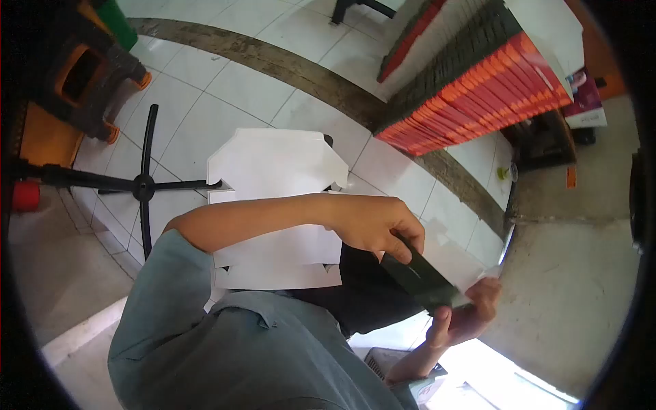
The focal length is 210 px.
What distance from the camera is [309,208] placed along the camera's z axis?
216 millimetres

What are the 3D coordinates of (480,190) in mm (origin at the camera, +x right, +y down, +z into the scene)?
(659, -50, 730)

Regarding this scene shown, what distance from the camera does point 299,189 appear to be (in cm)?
41.3

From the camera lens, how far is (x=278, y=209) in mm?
222

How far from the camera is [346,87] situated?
25.07 inches

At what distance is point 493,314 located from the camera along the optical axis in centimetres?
14.0

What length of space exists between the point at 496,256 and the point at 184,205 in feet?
4.30

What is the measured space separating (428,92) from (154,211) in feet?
2.67

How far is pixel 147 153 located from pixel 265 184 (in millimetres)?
519

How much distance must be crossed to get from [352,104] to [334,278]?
0.54m

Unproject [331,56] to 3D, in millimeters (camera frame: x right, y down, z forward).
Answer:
(13, -535, 636)

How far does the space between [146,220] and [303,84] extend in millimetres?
694

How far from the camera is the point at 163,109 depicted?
519 mm

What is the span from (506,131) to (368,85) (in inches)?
29.85

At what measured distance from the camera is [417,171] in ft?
2.25

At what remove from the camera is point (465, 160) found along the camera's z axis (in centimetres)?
81.5

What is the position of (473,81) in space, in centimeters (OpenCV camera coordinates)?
(23.6, -19.5, 23.4)

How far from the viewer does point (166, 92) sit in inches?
20.50
